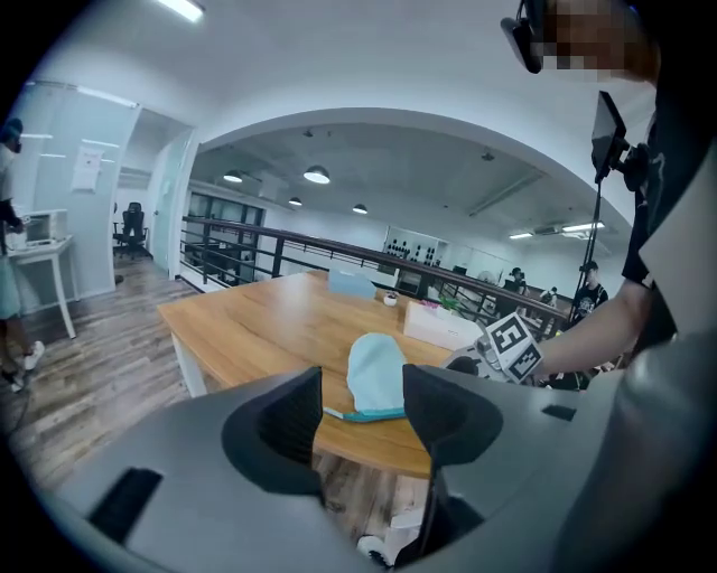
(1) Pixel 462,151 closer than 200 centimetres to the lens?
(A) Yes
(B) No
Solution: (B)
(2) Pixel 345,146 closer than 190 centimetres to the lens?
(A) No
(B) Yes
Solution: (A)
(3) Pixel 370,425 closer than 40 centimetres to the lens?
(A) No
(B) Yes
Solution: (B)
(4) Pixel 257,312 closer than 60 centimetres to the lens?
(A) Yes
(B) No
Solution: (A)
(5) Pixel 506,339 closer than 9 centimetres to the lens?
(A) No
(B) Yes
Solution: (A)
